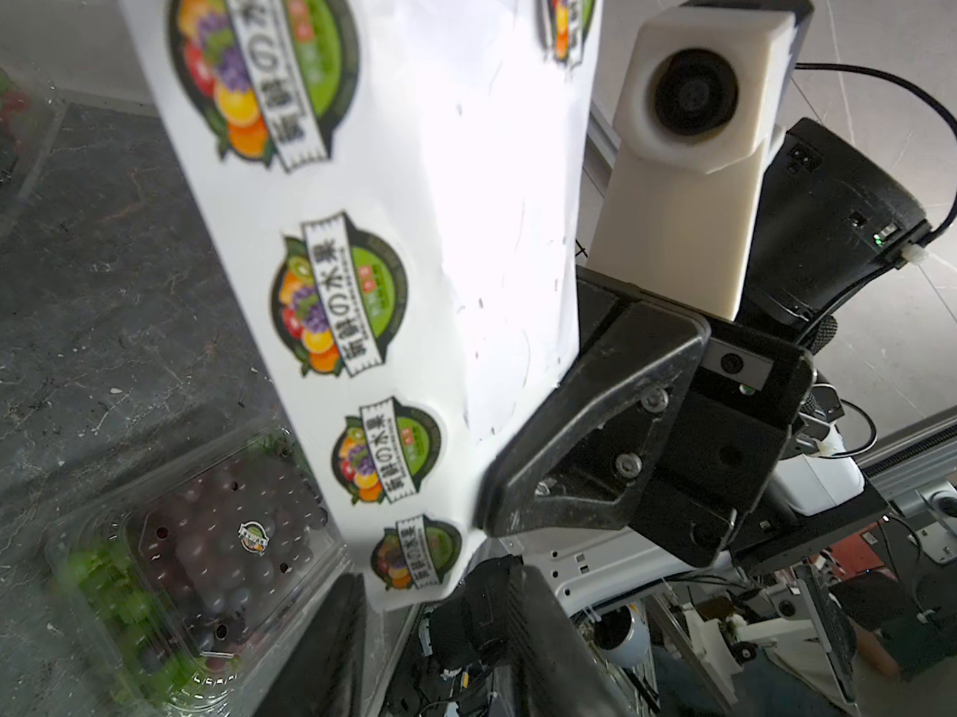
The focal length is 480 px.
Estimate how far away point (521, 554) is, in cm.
51.1
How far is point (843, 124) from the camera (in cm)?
60.0
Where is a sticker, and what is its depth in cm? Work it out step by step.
Position in the image: (262, 20)
Edges: (170, 48), (357, 48)
Apparent span = 357 − 170 = 187 px
Actual span ≈ 2.0 cm
Depth = focal length × actual span / apparent span = 480 × 2.0 / 187 = 5.1 cm
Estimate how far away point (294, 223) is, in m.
0.063
